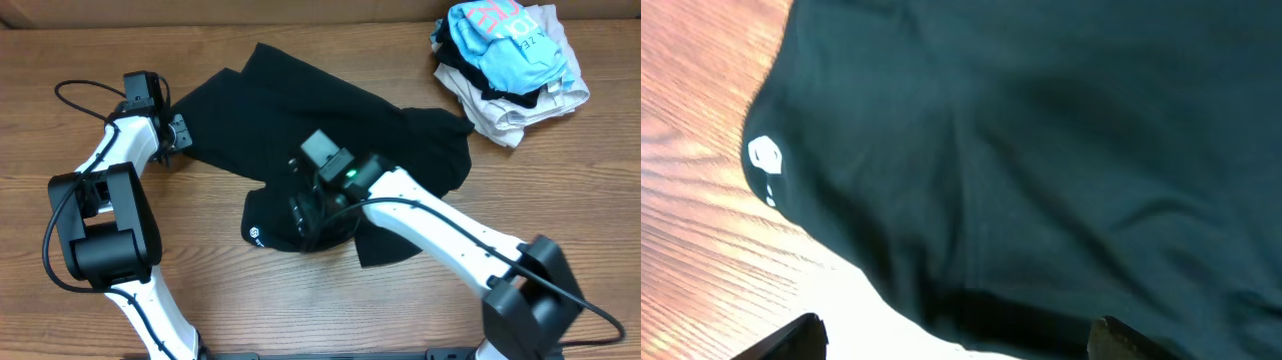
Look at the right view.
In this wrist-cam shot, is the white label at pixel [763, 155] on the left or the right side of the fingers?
left

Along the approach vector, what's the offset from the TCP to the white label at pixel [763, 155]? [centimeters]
12.8

